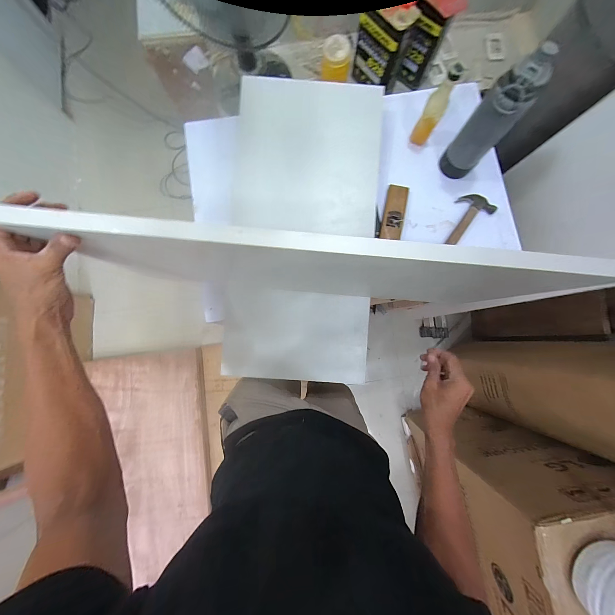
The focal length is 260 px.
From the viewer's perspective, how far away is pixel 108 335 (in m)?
1.544

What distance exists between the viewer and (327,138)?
73.3 centimetres

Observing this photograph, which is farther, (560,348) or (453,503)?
(560,348)

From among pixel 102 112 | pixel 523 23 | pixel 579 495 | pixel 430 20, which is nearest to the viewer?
pixel 579 495

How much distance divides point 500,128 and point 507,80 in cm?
10.5

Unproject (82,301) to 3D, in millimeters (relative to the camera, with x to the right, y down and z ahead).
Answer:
(-1271, -36, 1486)

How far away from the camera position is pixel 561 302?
102.8 centimetres

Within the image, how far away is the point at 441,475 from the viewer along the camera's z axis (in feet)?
1.436

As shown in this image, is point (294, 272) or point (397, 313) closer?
point (294, 272)

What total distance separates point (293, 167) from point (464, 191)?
489 mm

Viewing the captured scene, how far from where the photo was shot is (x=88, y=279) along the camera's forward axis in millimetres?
1556

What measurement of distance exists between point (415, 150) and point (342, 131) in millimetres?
226

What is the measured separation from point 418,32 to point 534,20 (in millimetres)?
563

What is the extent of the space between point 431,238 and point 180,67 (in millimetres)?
1485

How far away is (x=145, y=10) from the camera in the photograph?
1.148 m

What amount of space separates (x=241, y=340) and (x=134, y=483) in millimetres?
1237

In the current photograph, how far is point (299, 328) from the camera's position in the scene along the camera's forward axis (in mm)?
728

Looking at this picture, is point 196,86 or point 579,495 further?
point 196,86

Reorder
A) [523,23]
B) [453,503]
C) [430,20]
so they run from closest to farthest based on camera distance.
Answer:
[453,503]
[430,20]
[523,23]

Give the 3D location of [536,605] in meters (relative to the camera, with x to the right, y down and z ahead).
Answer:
(0.546, 0.711, 0.628)

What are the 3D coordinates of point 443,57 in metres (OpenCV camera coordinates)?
(0.520, -0.956, 1.007)

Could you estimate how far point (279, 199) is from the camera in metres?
0.773

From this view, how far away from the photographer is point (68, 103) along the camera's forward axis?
161.5 centimetres
